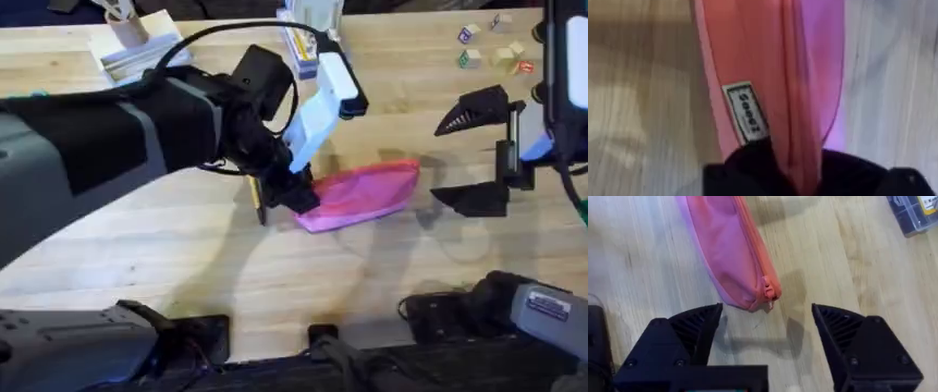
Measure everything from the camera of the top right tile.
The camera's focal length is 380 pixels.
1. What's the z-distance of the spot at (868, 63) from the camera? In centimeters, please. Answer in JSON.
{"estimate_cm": 28.2}
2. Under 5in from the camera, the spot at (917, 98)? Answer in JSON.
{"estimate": false}
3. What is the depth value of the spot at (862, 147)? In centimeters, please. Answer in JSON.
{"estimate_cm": 28.0}
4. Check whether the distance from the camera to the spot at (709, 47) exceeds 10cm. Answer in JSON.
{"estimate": true}
